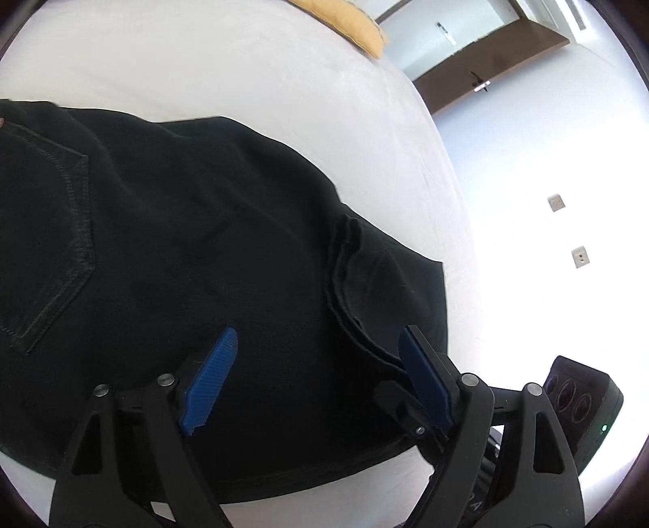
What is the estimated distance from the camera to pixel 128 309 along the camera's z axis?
0.347 feet

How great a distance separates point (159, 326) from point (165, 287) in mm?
23

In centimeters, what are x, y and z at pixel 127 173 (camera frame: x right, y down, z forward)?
(-12.8, -6.2, 12.3)

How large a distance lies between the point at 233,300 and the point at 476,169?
2.210m

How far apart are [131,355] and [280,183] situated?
0.163m

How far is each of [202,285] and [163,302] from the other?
2.6cm

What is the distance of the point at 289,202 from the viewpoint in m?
0.195

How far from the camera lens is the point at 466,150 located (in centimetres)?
180.4

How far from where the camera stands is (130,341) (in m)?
0.101

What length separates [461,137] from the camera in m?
1.886

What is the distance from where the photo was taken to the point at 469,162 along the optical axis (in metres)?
1.751

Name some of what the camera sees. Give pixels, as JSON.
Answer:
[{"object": "back pocket", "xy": [45, 244]}]

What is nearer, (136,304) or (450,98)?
(136,304)

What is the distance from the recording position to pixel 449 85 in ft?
6.695

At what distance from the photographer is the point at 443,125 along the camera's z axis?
2.112m

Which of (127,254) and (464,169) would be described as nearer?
(127,254)

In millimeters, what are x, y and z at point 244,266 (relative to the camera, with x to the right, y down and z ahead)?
(-48, 0, 159)

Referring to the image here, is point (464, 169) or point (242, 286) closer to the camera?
point (242, 286)
